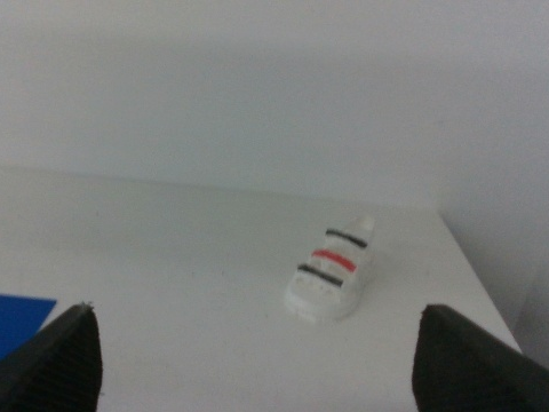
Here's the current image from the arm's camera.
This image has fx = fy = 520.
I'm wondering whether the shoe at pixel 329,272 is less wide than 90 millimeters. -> Yes.
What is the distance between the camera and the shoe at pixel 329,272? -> 42.0 centimeters.
